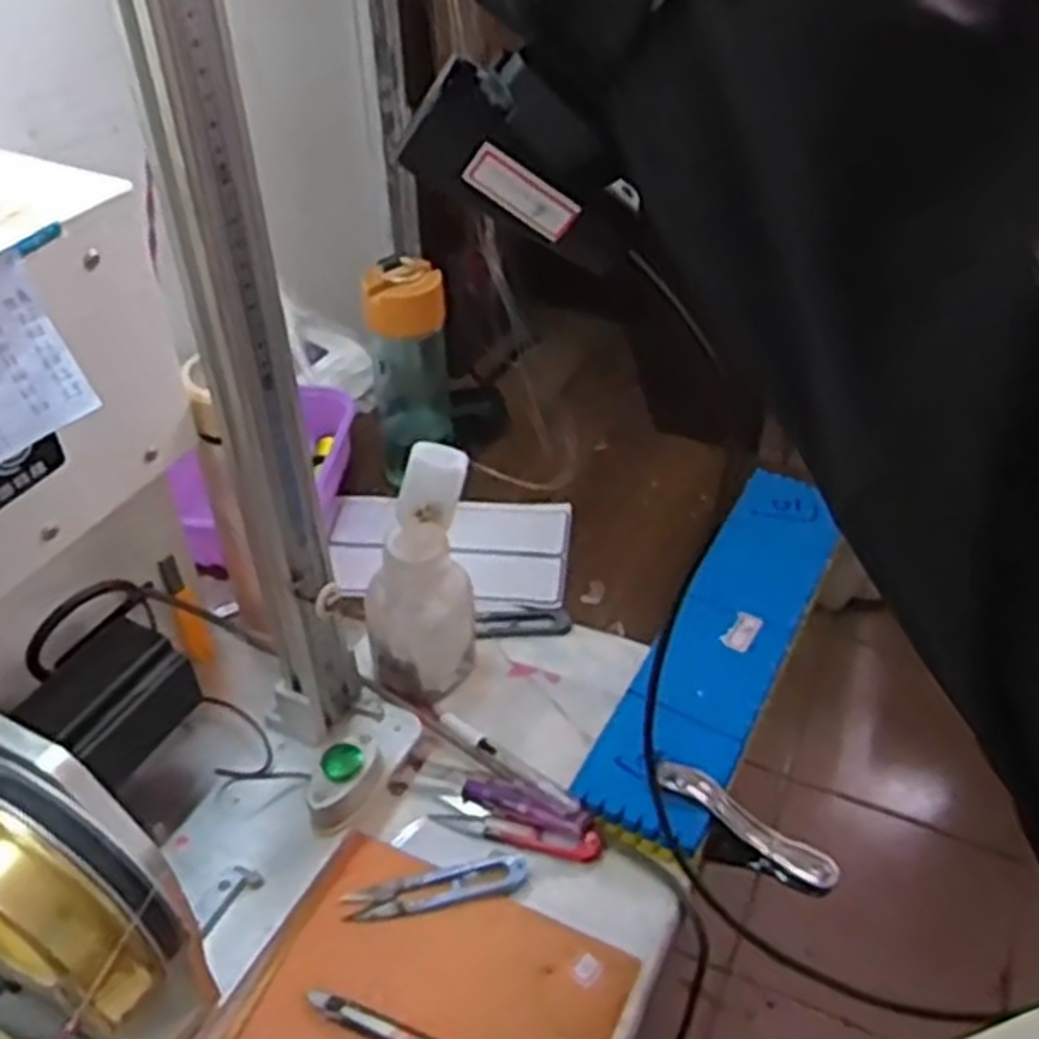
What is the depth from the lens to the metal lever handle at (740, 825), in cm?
58.0
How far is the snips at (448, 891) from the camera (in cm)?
56.4
